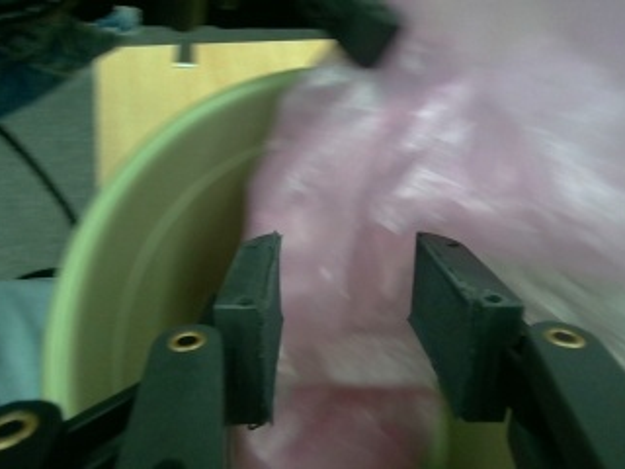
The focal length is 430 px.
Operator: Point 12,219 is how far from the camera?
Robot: 1.023 metres
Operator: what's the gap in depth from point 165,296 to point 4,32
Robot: 0.096 metres
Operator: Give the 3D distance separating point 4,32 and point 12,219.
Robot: 0.929 metres
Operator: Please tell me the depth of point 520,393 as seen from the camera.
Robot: 0.071 metres
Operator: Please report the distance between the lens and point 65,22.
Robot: 0.281 metres
